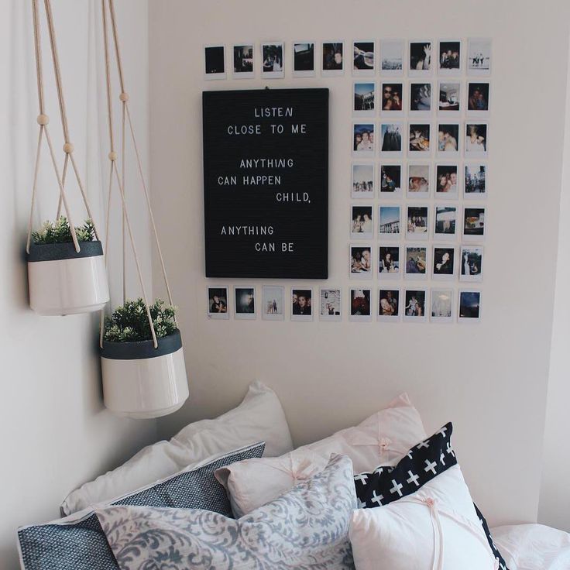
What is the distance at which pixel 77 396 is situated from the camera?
1.24m

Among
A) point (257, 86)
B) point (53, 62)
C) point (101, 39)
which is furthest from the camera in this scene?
point (257, 86)

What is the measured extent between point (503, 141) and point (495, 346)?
589mm

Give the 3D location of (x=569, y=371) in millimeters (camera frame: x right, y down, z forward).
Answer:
(946, 287, 1817)

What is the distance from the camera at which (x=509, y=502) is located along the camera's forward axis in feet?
5.39

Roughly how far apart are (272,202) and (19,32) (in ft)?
2.58

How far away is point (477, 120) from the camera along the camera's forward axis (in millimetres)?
1541

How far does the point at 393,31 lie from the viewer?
1.54 meters

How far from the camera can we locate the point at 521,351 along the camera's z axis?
1599mm

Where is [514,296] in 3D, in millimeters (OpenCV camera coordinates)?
(666, 33, 1585)

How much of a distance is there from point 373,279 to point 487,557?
0.77 metres

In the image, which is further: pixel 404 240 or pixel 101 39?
pixel 404 240

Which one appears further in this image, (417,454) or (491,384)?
(491,384)

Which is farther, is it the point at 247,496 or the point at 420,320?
the point at 420,320

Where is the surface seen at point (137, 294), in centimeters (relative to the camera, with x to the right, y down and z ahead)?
(-43, 3, 159)

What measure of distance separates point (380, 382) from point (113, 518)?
0.89 m

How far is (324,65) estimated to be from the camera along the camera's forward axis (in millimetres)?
1562

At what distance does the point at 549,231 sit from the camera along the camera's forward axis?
155 cm

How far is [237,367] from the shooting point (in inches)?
66.8

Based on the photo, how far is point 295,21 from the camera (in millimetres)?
1557

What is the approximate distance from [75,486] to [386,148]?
1.19 m

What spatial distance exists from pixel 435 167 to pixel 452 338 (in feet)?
1.65

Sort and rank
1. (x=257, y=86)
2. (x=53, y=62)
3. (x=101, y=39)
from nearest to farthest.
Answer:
1. (x=53, y=62)
2. (x=101, y=39)
3. (x=257, y=86)
